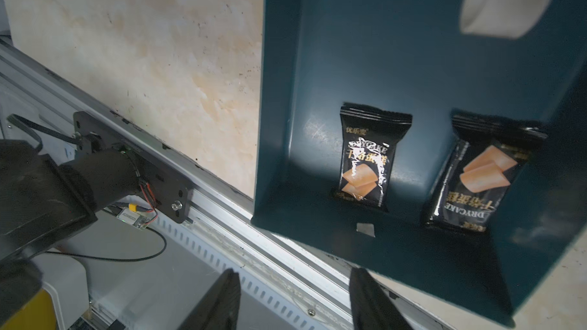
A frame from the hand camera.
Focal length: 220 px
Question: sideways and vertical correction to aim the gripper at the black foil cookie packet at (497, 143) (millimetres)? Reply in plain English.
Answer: Aiming the tool tip at the black foil cookie packet at (497, 143) without moving forward requires 130mm to the right and 23mm up.

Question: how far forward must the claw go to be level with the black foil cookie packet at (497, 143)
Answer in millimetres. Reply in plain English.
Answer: Ignoring sideways offset, the black foil cookie packet at (497, 143) is ahead of the fingertips along the tool axis by 70mm.

